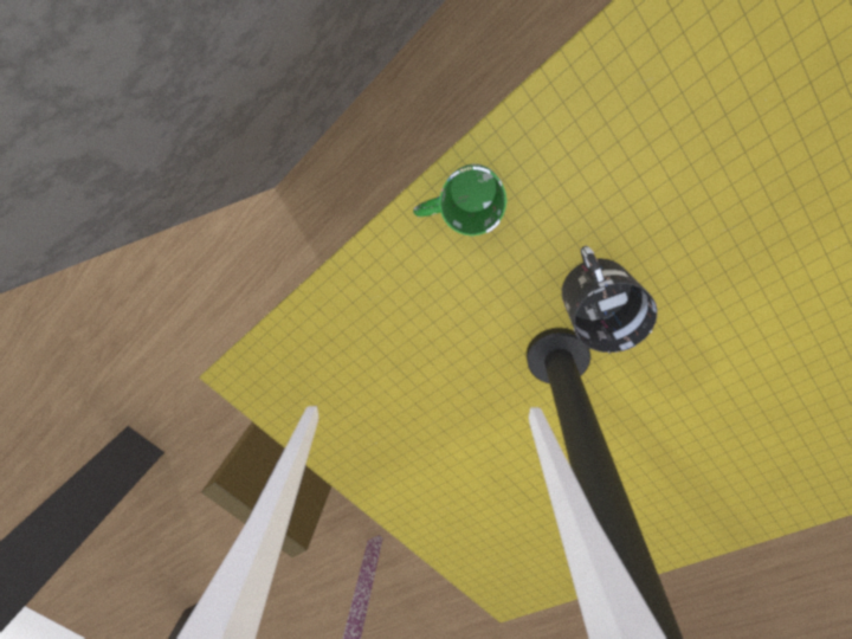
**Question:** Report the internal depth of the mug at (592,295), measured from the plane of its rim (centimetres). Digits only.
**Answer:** 8.3

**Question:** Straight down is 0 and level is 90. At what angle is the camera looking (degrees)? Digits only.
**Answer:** 28

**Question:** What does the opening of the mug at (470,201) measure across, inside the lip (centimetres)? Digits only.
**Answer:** 6.8

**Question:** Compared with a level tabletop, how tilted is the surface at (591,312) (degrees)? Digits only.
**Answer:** 2

